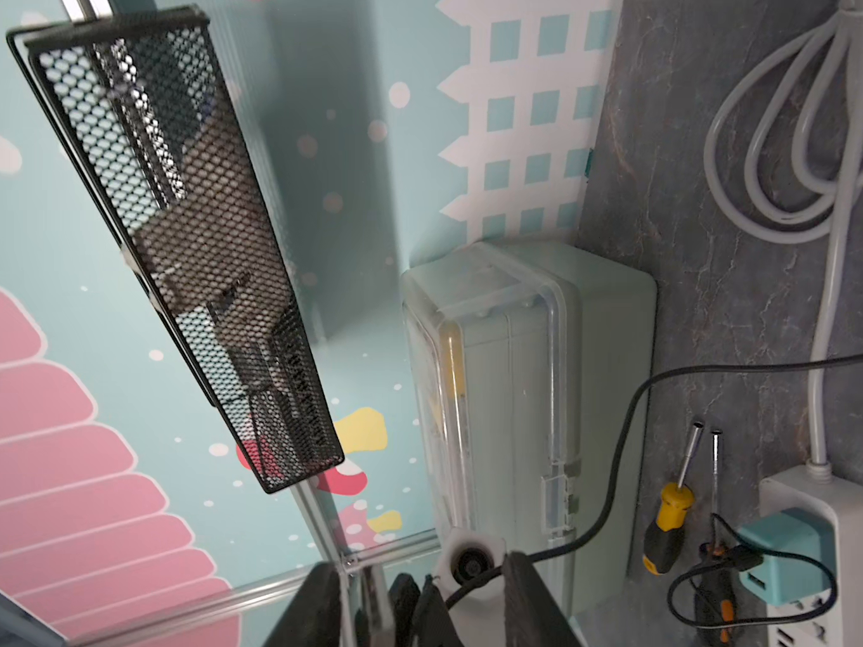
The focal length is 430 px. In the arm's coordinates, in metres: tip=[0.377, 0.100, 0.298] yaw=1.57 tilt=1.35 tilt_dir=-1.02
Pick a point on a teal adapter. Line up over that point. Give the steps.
Teal adapter: pixel (798, 532)
Going straight down, the gripper lands: right of the picture
Gap right in the picture ≈ 0.011 m (measured parallel to the ground, though from here the point appears left of the landing spot)
Gap up in the picture ≈ -0.159 m
Picture right, in the arm's axes = (cos(yaw), sin(yaw)) = (cos(1.57), sin(1.57)) = (0.001, 1.000)
Picture up, in the arm's axes = (-sin(yaw), cos(yaw)) = (-1.000, 0.001)
Move = gap right × picture right + gap up × picture up = 0.011 × (0.001, 1.000) + (-0.159) × (-1.000, 0.001) = (0.159, 0.011) m
Goal = tip + move = (0.377, 0.100) + (0.159, 0.011) = (0.536, 0.111) m
Distance to move = √(0.159² + 0.011²) = 0.159 m
Already lined up (within 0.02 m)? 0.159 ≥ 0.02, so no
